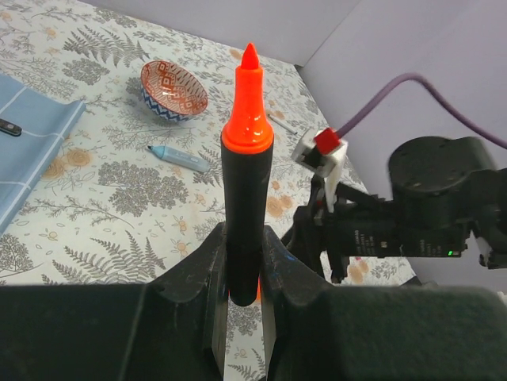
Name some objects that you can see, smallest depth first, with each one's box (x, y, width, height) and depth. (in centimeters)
- blue cloth: [0, 74, 86, 160]; 40.7 cm
- light blue marker: [147, 146, 62, 26]; 48.6 cm
- patterned bowl: [141, 60, 67, 62]; 56.0 cm

